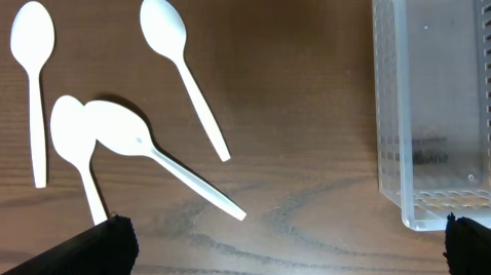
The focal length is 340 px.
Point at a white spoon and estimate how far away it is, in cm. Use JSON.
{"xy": [32, 31], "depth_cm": 29.9}
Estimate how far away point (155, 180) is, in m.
0.299
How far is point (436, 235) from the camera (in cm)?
31.3
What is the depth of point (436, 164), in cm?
31.5
